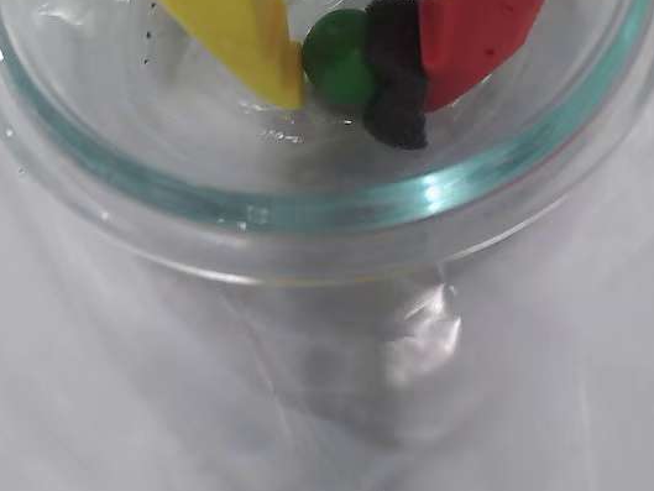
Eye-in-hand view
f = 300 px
Operator: How far away from the viewer does point 509,276 sit? Measure in centimeters. Leave out the unit.
Robot: 11.6
Operator: Depth of point 529,370 from the viewer? Measure in centimeters. Leave out the unit.
Robot: 11.2
Operator: camera to point 503,283 distance pls
Measure in centimeters. Leave out the unit.
Robot: 11.6
Operator: Work out how far point 514,260 is from the camera's viewpoint. Measure in centimeters. Leave out the unit.
Robot: 11.6
Operator: Distance of point 649,177 from the lens? Measure in centimeters. Leave out the unit.
Robot: 11.3
Operator: Estimate how far point 509,276 lies from point 537,354 in the physical scene. Measure in centimeters. Leave out the unit.
Robot: 3.1
